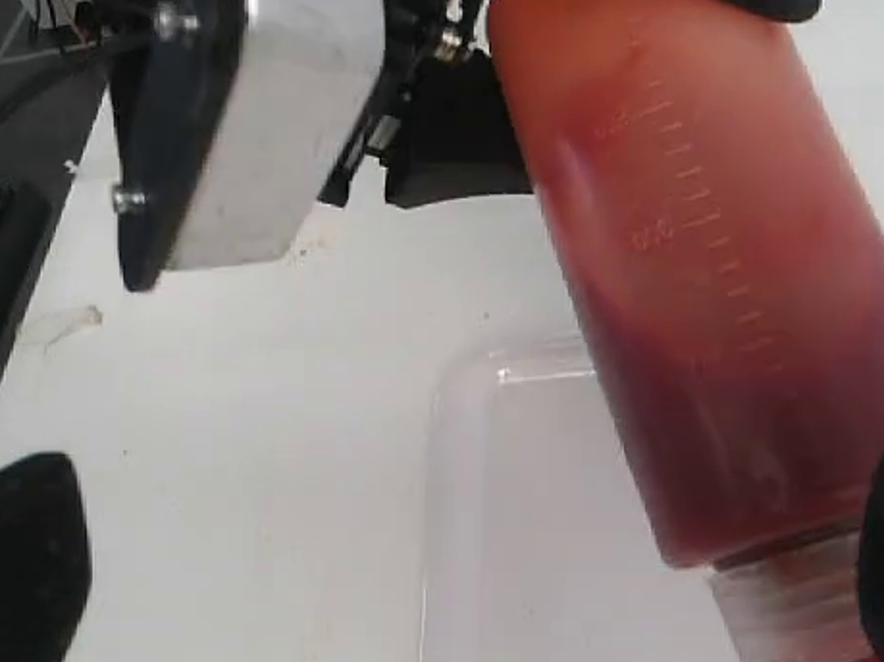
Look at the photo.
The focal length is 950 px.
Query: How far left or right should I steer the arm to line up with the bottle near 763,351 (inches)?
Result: Approximately 2 in right.
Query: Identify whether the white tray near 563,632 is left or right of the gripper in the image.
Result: Right, judging by the image.
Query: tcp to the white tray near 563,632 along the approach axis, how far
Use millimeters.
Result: Around 158 mm to go.
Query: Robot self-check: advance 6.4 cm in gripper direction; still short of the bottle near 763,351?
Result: No.
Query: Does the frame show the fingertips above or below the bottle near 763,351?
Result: The fingertips appear below the bottle near 763,351 in the frame.
